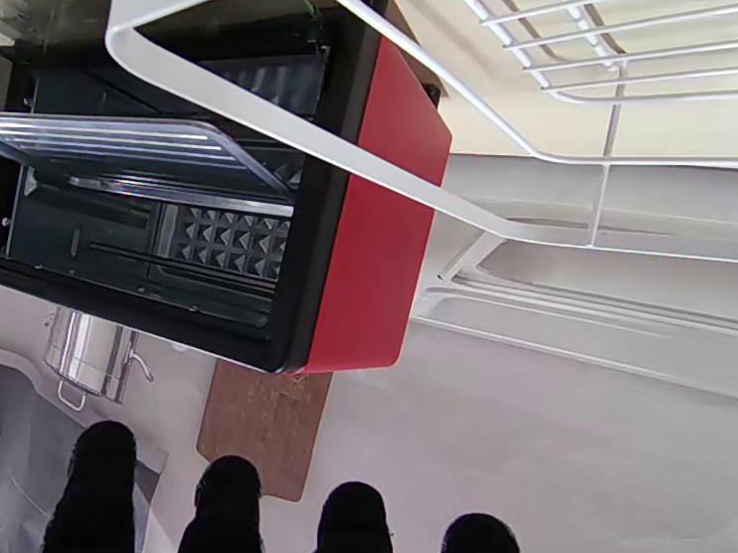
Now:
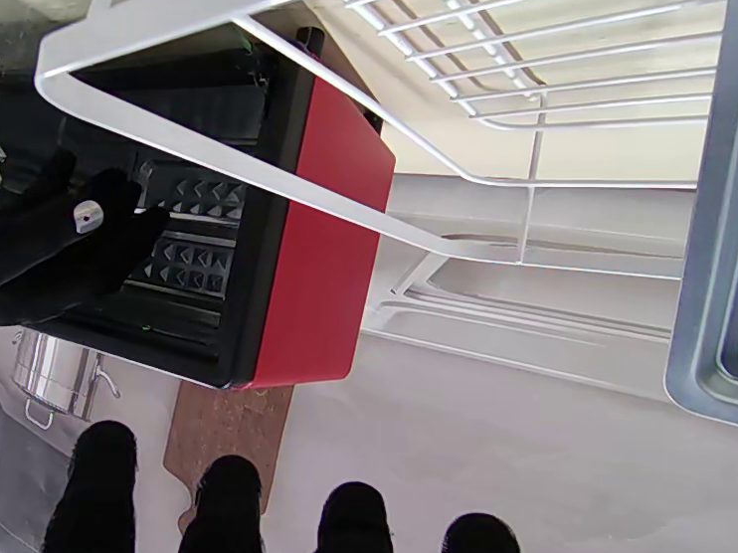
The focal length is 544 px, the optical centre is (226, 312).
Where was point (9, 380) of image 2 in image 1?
[41, 361]
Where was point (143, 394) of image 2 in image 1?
[176, 378]
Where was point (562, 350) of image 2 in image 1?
[620, 341]
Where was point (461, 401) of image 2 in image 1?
[509, 391]
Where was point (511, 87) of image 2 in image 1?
[589, 55]
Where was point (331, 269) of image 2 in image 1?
[386, 249]
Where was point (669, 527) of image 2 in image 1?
[732, 529]
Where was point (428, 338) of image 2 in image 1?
[474, 326]
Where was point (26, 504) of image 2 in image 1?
[54, 485]
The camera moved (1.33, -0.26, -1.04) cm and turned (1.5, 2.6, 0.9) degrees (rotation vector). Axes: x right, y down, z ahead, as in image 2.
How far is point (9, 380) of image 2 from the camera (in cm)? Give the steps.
In image 1: (41, 361)
Lens distortion: small
Corrected for the turn = (41, 361) rotated by (-1.5, -2.6, -0.9) degrees = (13, 379)
Parallax in x = 13 − 9 = 4 px, too small to triangulate
Estimated depth ≈ 87.7 cm
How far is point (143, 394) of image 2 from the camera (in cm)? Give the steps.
In image 1: (176, 378)
Lens distortion: small
Corrected for the turn = (176, 378) rotated by (-1.5, -2.6, -0.9) degrees = (152, 394)
Parallax in x = 152 − 143 = 9 px, too small to triangulate
Estimated depth ≈ 68.9 cm
